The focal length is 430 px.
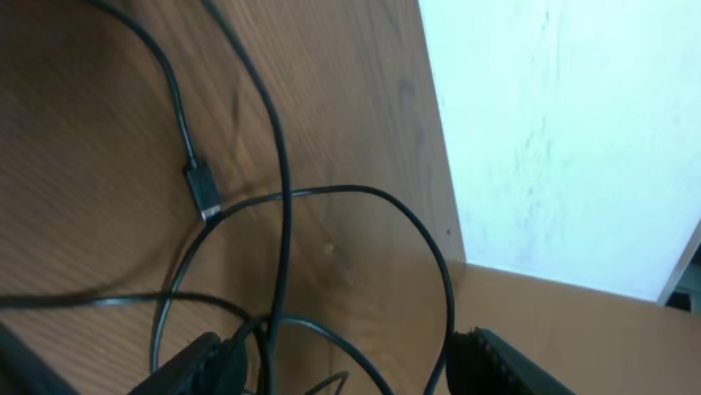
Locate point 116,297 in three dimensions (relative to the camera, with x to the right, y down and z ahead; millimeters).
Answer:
(-126, 54, 225)

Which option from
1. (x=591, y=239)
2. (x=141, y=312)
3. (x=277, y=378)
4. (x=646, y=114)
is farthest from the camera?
(x=591, y=239)

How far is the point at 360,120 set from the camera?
425 mm

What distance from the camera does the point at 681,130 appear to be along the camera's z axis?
521mm

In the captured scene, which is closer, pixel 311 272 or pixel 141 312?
pixel 141 312

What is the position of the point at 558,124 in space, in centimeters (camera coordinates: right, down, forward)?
(28.1, -9.9, 58.0)

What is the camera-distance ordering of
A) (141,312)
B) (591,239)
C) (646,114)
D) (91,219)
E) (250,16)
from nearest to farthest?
(91,219)
(141,312)
(250,16)
(646,114)
(591,239)

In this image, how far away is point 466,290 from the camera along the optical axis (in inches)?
36.00

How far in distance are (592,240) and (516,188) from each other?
0.173 m

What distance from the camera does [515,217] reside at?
76.3cm

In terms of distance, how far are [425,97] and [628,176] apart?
1.023 feet

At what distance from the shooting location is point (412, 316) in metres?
0.678

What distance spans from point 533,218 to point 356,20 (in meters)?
0.514

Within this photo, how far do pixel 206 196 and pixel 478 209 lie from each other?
2.011ft

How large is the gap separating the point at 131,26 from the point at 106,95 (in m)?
0.036

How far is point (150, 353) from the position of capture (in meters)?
0.250

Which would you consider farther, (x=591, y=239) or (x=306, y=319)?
(x=591, y=239)

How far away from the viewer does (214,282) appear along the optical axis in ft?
0.940

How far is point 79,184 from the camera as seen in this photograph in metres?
0.199

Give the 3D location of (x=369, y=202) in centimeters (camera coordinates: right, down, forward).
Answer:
(2.1, 0.6, 47.3)

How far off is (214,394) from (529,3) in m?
0.515

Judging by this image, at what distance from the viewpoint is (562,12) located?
0.468 meters

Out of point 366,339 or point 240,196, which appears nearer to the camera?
point 240,196
